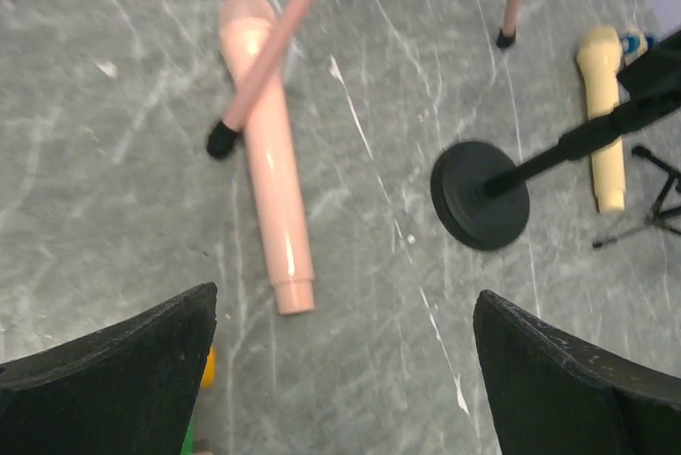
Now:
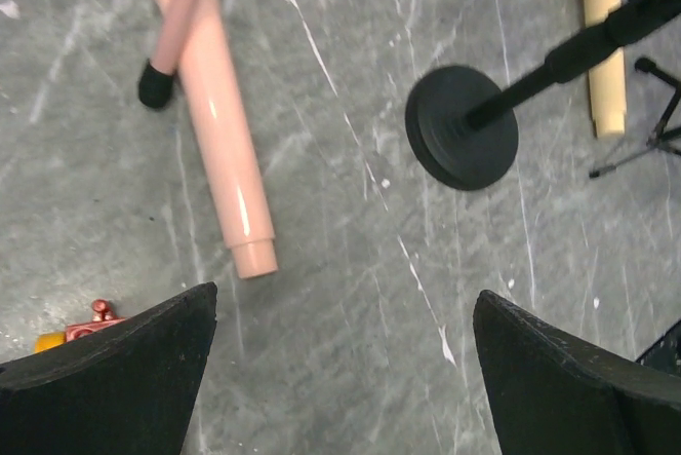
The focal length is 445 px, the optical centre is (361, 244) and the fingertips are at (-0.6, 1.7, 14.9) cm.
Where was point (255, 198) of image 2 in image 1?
[300, 240]
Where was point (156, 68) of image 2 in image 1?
[226, 124]
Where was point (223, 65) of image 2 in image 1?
[282, 125]
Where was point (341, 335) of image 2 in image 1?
[365, 376]
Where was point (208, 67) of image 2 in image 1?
[270, 126]
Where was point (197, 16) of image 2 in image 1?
[266, 84]
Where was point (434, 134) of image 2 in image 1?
[456, 198]
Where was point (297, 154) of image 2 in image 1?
[335, 207]
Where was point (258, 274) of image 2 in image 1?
[296, 312]
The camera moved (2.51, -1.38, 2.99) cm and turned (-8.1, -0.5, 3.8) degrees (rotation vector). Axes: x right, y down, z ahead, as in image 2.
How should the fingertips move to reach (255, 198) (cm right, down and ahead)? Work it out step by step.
In image 1: (300, 240)
Lens distortion: small
Corrected for the turn = (300, 240) rotated by (8.1, 0.5, -3.8) degrees = (301, 181)
Parallax in x = 301 - 255 = 46 px
Pixels from centre = 301 - 361 = -60 px
Depth = (focal length · move right - pixels from centre · move ahead) / parallax = (445 · 2.51 - (-60) · 2.99) / 46 = (1116.95 - (-179.4)) / 46 = 1296.35 / 46 = 28.2 cm
Right of the camera = (x - centre x) · depth / focal length = (255 - 361) · 28.2 / 445 = -6.7 cm
Down from the camera = (y - centre y) · depth / focal length = (198 - 244) · 28.2 / 445 = -2.9 cm
Offset = (right, down, depth) - fingertips = (-6.7, -2.9, 28.2) - (-0.6, 1.7, 14.9) = (-6.1, -4.6, 13.3) cm
Would closing now pinch that exact spot? no
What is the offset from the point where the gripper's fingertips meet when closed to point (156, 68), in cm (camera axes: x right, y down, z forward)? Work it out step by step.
In image 1: (226, 124)
Lens distortion: small
Corrected for the turn = (226, 124) rotated by (8.1, 0.5, -3.8) degrees = (214, 64)
Parallax in x = 214 - 156 = 58 px
Pixels from centre = 214 - 361 = -147 px
Depth = (focal length · move right - pixels from centre · move ahead) / parallax = (445 · 2.51 - (-147) · 2.99) / 58 = (1116.95 - (-439.53)) / 58 = 1556.48 / 58 = 26.8 cm
Right of the camera ≈ -12.6 cm
Down from the camera ≈ -10.8 cm
Offset = (right, down, depth) - fingertips = (-12.6, -10.8, 26.8) - (-0.6, 1.7, 14.9) = (-12.0, -12.5, 11.9) cm
Would closing now pinch that exact spot? no
